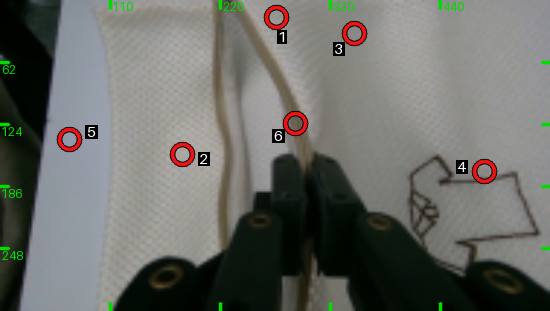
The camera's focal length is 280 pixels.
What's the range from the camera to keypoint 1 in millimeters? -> 150
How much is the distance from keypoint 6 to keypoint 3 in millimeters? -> 108
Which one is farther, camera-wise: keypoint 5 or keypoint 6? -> keypoint 5
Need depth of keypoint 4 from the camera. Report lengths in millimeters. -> 157
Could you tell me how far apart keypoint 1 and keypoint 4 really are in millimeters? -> 143
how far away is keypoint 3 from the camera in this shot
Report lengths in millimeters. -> 188
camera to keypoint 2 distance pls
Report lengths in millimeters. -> 173
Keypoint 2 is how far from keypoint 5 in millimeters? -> 84
